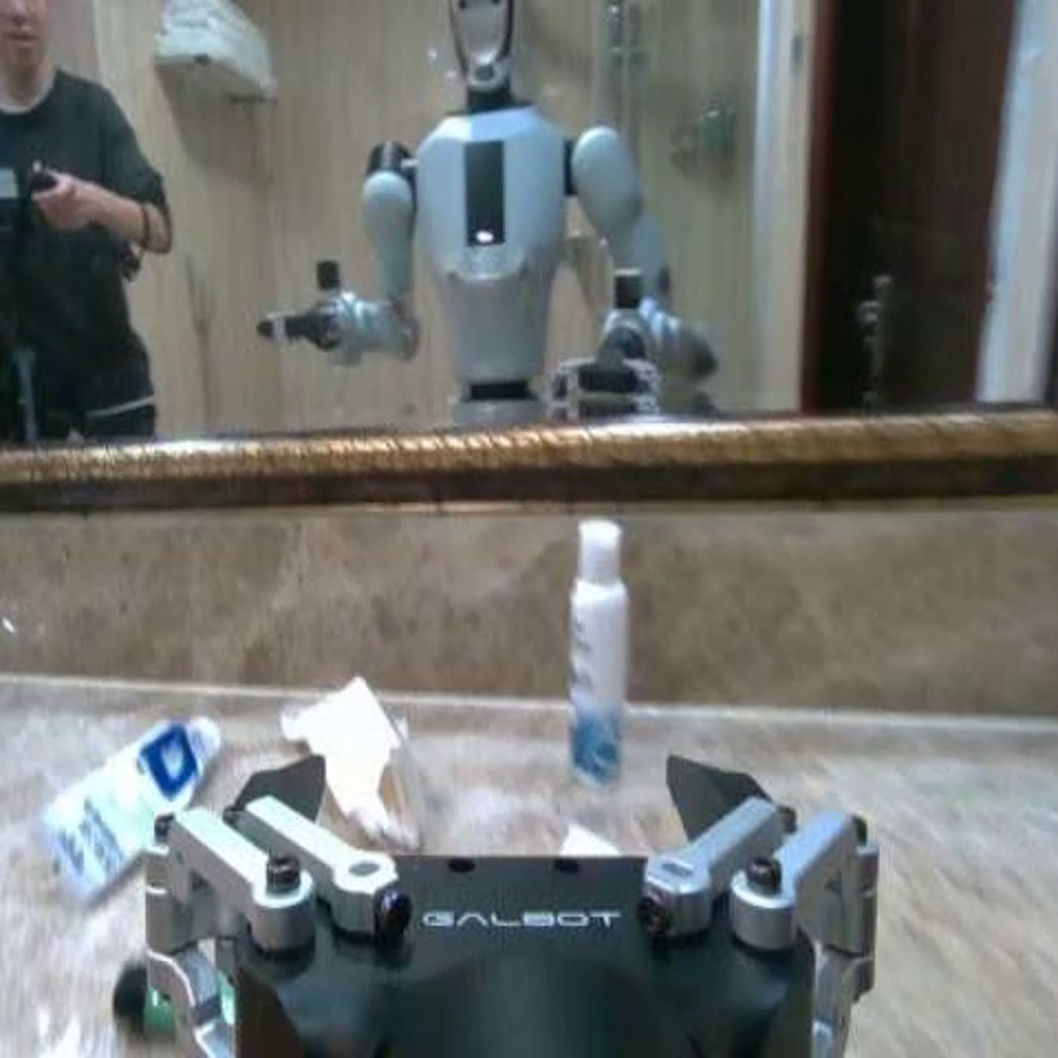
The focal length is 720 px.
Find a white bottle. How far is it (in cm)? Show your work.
Pixel: (598, 594)
Edge pixels: (571, 652), (627, 652)
Size in the image = 627 - 571 = 56 px
Physical size ≈ 3.7 cm
Depth = focal length × physical size / size in the image = 720 × 3.7 / 56 = 47.6 cm
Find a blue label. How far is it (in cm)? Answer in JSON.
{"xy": [594, 732], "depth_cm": 49.7}
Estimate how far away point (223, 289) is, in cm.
261.8
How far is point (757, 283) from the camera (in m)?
1.903
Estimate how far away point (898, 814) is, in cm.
45.2
